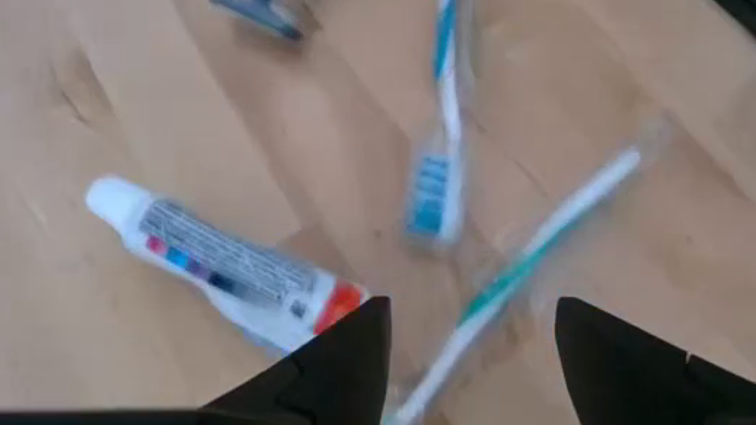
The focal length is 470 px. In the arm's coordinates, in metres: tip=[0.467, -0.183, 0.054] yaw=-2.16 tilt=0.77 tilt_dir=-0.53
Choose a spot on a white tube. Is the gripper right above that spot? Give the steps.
White tube: at (219, 258)
Going straight down, the gripper lands at: (473, 361)
Error right in the image ≈ -0.080 m
Error up in the image ≈ 0.028 m
Image right, in the arm's axes = (cos(yaw), sin(yaw)) = (cos(-2.16), sin(-2.16)) = (-0.556, -0.831)
Image up, in the arm's axes = (-sin(yaw), cos(yaw)) = (0.831, -0.556)
Move = error right × image right + error up × image up = -0.080 × (-0.556, -0.831) + 0.028 × (0.831, -0.556) = (0.068, 0.051) m
New position = tip + move = (0.467, -0.183) + (0.068, 0.051) = (0.535, -0.132) m
Distance to move = √(0.068² + 0.051²) = 0.085 m
Lined up (within 0.02 m)? 0.085 ≥ 0.02, so no
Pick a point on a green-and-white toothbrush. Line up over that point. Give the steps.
Green-and-white toothbrush: at (525, 258)
Going straight down, the gripper lands at: (473, 361)
Error right in the image ≈ 0.019 m
Error up in the image ≈ 0.036 m
Image right, in the arm's axes = (cos(yaw), sin(yaw)) = (cos(-2.16), sin(-2.16)) = (-0.556, -0.831)
Image up, in the arm's axes = (-sin(yaw), cos(yaw)) = (0.831, -0.556)
Move = error right × image right + error up × image up = 0.019 × (-0.556, -0.831) + 0.036 × (0.831, -0.556) = (0.019, -0.036) m
New position = tip + move = (0.467, -0.183) + (0.019, -0.036) = (0.486, -0.219) m
Distance to move = √(0.019² + (-0.036)²) = 0.041 m
Lined up before moving (within 0.02 m)? 0.041 ≥ 0.02, so no
